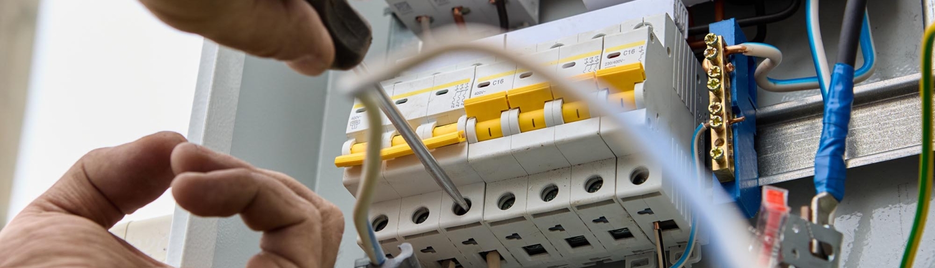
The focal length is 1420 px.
real length of the brass terminal block seen at (x=720, y=108) (mm)?
Answer:
60 mm.
How wide does the hand have to open to take the metal screwdriver shaft (mm)?
Answer:
5 mm.
For a two-finger grasp, how wide is the brass terminal block seen at (x=720, y=108) (mm)?
Answer:
8 mm.
So how long's the blue terminal block seen at (x=746, y=127) (mm)?
Answer:
81 mm.
The yellow breaker switch lever seen at (x=402, y=146) — depth (mm)?
Answer:
574 mm.
